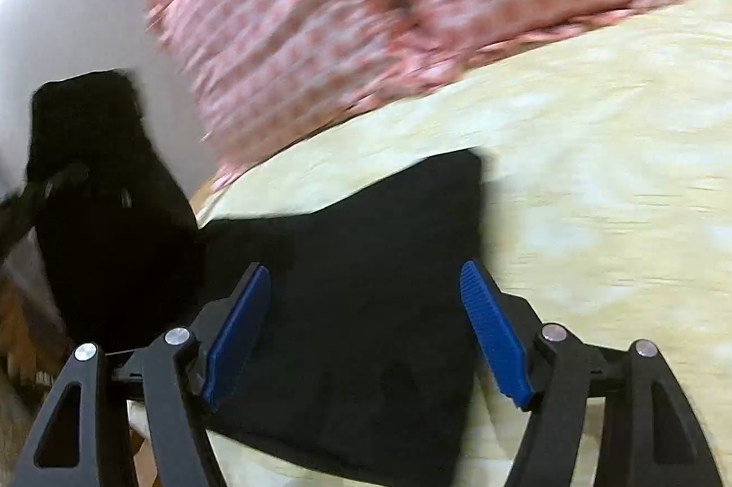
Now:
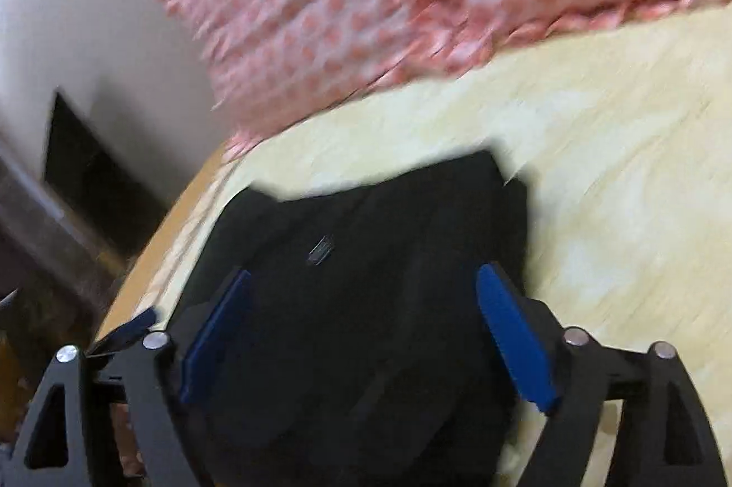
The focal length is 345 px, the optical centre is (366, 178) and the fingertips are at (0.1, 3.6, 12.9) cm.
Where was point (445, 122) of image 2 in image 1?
[419, 132]
